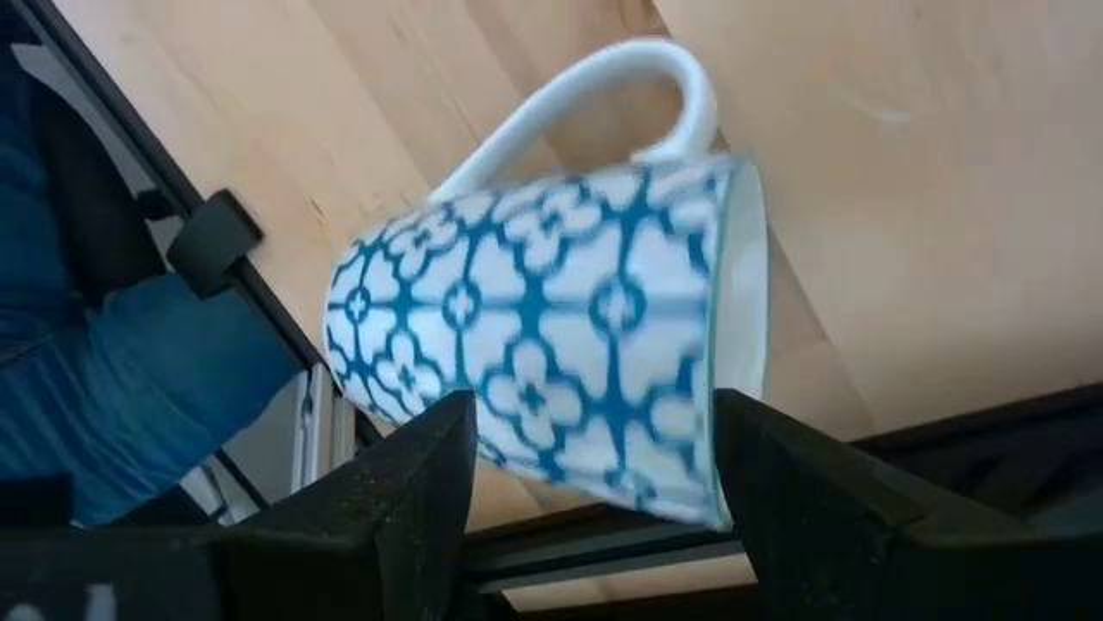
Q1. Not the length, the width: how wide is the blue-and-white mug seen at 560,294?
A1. 99 millimetres.

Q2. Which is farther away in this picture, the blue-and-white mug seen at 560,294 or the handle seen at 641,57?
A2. The handle.

